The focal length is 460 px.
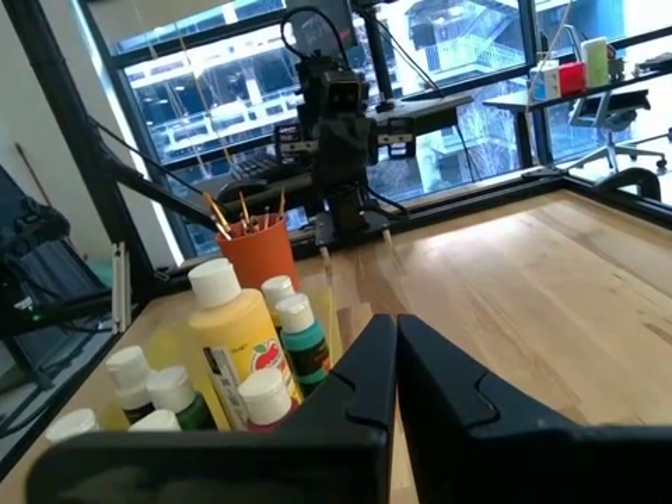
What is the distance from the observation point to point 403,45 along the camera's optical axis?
12.010ft

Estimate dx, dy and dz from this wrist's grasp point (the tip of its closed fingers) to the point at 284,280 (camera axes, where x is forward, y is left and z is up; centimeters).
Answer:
(28.6, 5.9, -0.6)

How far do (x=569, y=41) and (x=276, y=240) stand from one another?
378.4 centimetres

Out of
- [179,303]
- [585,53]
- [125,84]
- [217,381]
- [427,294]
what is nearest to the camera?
[217,381]

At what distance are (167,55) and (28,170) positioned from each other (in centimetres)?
134.0

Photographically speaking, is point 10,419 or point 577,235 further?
point 10,419

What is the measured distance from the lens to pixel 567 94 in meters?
2.181

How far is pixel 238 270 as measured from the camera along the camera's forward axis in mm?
531

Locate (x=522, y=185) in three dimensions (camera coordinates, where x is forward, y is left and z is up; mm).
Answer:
(763, -322, 114)

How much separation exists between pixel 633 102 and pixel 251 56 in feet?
9.329

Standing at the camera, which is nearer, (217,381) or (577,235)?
(217,381)

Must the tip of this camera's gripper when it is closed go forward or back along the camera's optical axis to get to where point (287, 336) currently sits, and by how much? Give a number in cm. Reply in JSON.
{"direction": "forward", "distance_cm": 25.2}

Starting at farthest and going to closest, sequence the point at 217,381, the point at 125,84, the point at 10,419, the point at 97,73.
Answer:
the point at 125,84
the point at 97,73
the point at 10,419
the point at 217,381

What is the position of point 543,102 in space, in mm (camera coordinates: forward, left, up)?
(2209, -1041, 746)

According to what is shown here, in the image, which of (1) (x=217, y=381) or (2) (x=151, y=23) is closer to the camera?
(1) (x=217, y=381)

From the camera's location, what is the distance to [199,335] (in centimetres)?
28.1

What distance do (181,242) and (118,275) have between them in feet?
10.856

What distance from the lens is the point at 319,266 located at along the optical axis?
71.2cm

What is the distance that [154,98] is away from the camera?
370.3cm

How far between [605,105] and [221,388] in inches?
141.38

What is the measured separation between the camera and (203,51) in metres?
3.574

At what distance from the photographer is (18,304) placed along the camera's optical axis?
0.813 meters

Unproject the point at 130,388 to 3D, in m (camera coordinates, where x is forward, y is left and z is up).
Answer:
(0.348, 0.155, -0.103)

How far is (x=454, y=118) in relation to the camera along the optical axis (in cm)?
119.2

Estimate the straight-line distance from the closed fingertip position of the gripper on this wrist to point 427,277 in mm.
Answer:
472

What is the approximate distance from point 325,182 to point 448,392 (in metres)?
0.675

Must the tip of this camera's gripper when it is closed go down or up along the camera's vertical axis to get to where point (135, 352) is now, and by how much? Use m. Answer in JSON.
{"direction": "down", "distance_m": 0.058}
